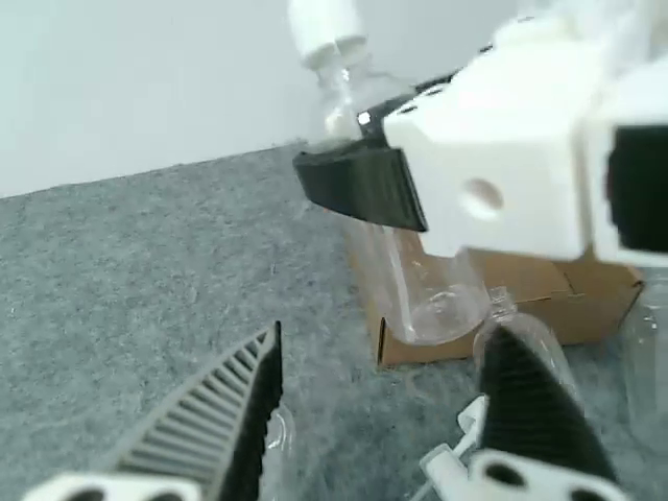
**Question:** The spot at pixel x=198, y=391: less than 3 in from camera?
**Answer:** no

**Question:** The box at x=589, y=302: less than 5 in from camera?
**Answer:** no

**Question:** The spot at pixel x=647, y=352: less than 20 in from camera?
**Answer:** yes

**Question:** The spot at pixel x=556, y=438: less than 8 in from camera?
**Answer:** yes

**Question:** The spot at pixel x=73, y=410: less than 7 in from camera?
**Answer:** no

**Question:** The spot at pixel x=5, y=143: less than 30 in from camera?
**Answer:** yes

